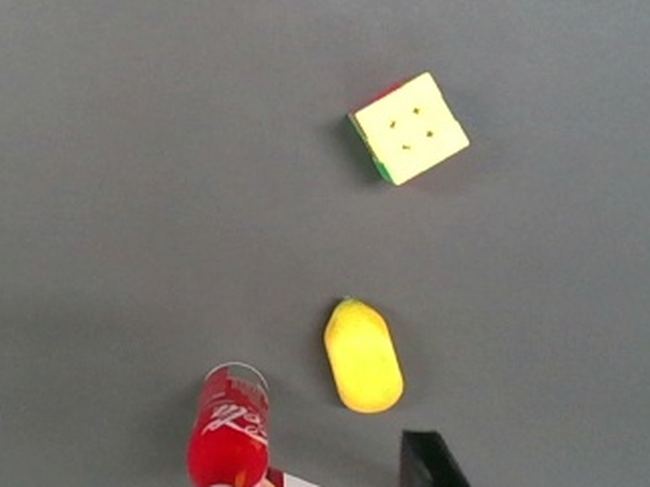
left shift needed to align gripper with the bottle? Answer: No
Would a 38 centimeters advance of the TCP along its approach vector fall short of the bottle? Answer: No
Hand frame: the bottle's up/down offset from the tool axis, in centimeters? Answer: 14.8 down
